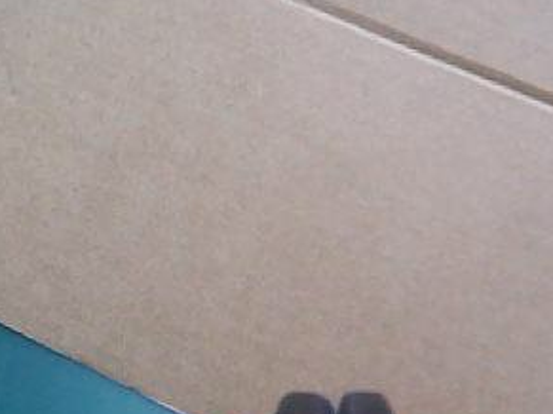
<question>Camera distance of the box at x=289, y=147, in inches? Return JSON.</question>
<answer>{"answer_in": 9.0}</answer>
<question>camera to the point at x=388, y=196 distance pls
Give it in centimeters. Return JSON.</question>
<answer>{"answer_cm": 22.2}</answer>
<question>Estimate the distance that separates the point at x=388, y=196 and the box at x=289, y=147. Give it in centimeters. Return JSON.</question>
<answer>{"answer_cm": 2.7}</answer>
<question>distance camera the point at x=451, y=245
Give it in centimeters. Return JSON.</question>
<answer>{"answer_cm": 21.8}</answer>
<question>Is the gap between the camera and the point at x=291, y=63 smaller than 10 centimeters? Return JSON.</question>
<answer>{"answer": false}</answer>
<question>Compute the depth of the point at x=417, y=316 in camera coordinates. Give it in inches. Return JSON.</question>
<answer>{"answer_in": 8.4}</answer>
